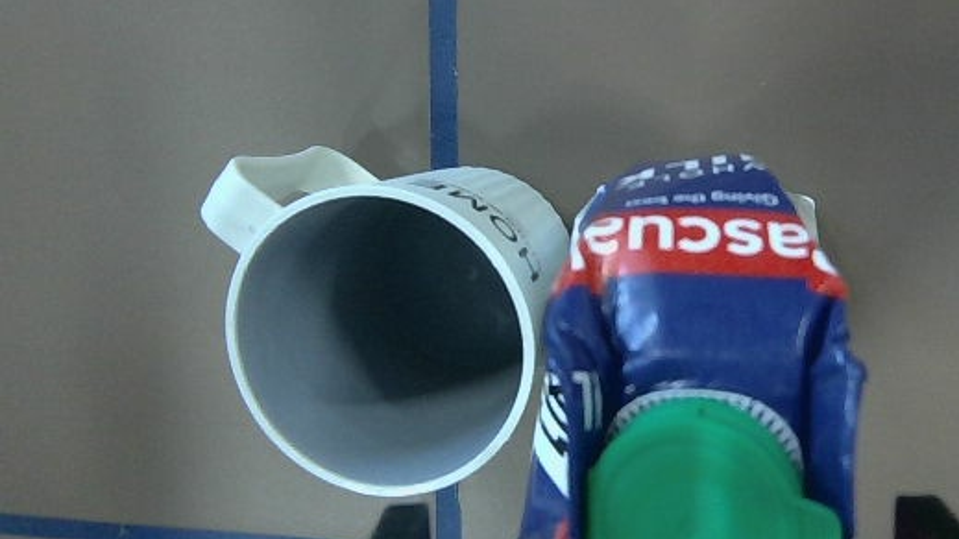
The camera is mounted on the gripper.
From where this photo was taken, how far away is the cup seen at (388, 299) (cm)? No need to be exact.
approximately 30 cm
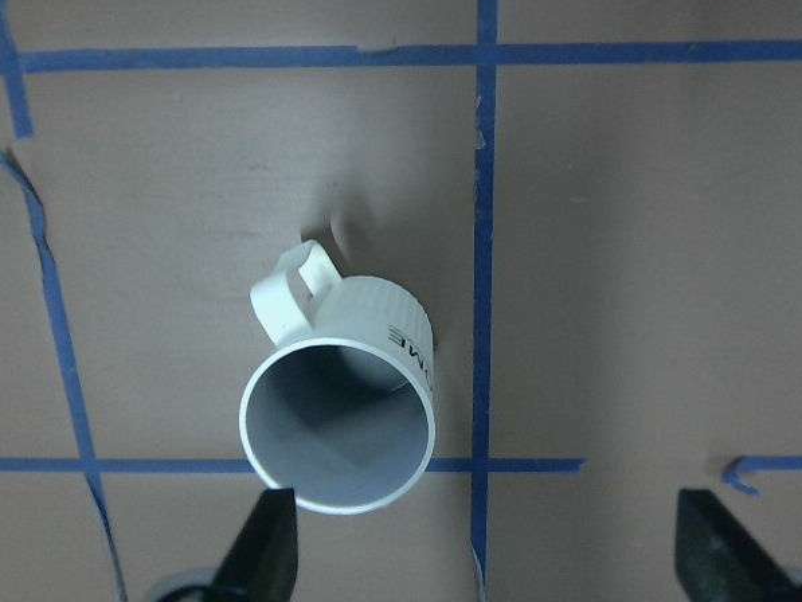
From where this photo was taken, how far away is the cup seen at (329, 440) (cm)? No need to be exact.
approximately 31 cm
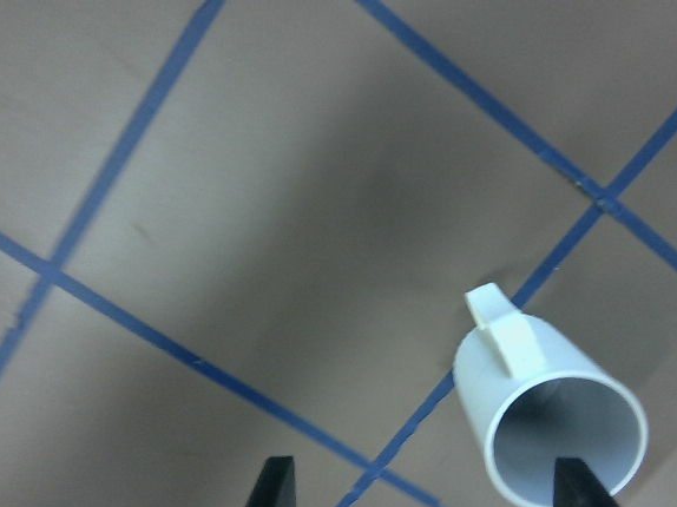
From where this photo was taken, how far away is the cup (cm)? No need to be exact.
approximately 35 cm
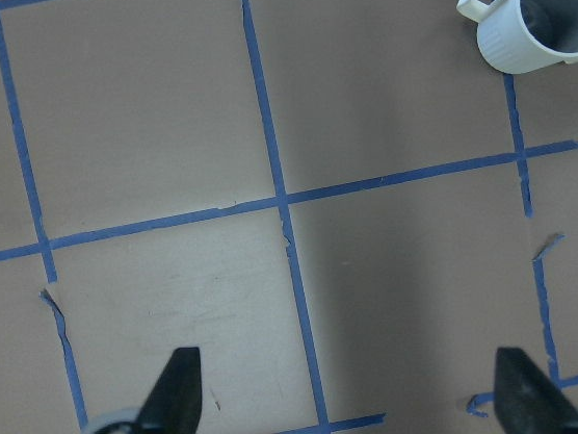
From where this photo was taken, how far away is the cup seen at (552, 15) (cm)? No need to be exact.
approximately 46 cm
